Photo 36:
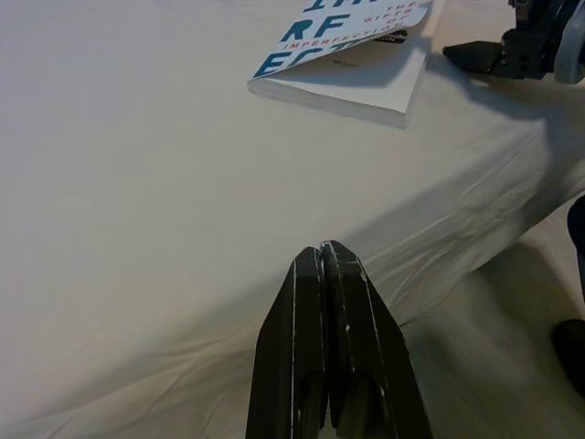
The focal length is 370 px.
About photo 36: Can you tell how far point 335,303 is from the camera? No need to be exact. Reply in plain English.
In camera coordinates, point 335,303 has a depth of 0.08 meters.
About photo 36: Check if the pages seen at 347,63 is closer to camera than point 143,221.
no
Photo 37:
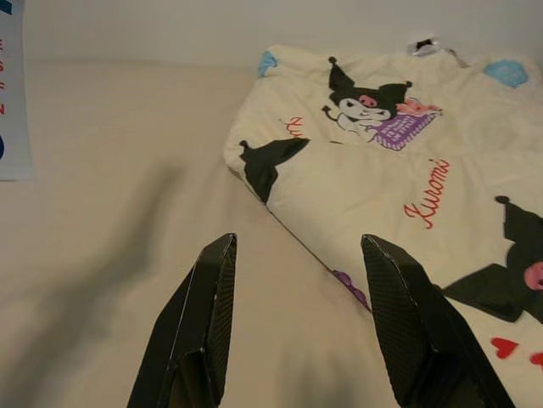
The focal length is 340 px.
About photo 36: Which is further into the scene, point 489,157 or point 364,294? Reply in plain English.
Comparing point 489,157 with point 364,294, the object at greater depth is point 489,157.
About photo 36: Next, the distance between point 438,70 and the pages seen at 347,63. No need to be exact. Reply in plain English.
The pages seen at 347,63 lies at a distance from point 438,70 of about 0.08 meters.
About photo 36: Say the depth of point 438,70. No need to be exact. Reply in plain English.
Measured from the camera, point 438,70 is 0.32 meters away.
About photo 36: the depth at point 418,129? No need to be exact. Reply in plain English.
Point 418,129 appears at a camera distance of 0.29 meters.
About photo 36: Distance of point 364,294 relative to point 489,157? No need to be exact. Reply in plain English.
The 3D distance between point 489,157 and point 364,294 comes to 0.25 meters.
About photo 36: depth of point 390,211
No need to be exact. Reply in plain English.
The estimated depth of point 390,211 from the camera is 0.26 meters.
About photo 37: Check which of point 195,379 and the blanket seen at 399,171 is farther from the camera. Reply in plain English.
Of point 195,379 and the blanket seen at 399,171, the more distant from the viewpoint is the blanket seen at 399,171.
